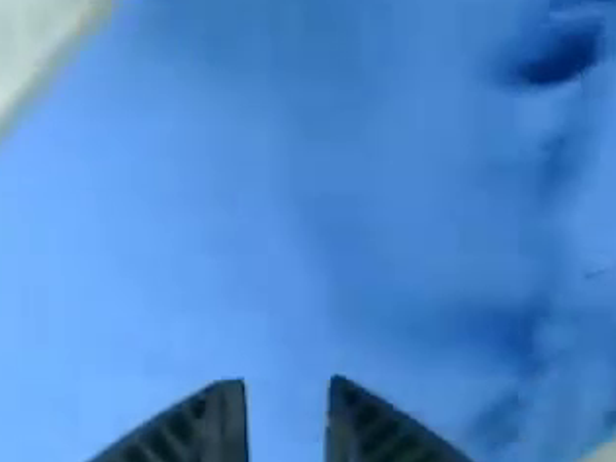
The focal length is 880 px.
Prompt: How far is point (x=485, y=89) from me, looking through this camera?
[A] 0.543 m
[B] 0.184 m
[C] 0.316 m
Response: B

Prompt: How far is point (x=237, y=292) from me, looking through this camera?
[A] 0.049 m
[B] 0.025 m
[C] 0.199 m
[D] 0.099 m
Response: C

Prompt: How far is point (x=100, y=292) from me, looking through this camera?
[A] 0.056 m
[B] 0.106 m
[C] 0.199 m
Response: C

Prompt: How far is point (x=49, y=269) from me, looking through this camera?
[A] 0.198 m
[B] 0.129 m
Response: A

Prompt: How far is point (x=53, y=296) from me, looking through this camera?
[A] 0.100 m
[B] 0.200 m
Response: B

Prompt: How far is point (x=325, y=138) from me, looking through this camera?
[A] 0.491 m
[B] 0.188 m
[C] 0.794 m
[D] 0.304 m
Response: B

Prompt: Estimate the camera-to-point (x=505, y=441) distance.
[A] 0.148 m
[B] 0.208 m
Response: B

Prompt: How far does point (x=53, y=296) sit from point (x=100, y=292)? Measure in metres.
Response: 0.011 m

